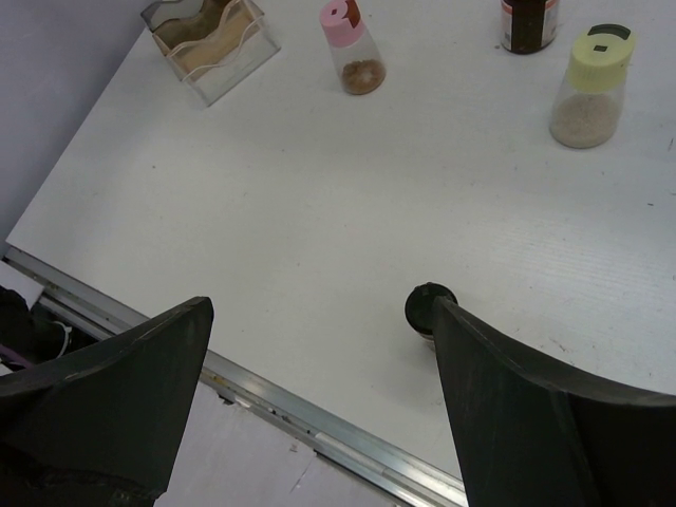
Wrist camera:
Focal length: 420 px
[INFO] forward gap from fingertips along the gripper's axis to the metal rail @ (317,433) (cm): 4.5
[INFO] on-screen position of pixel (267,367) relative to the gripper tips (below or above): below
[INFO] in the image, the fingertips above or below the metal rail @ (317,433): above
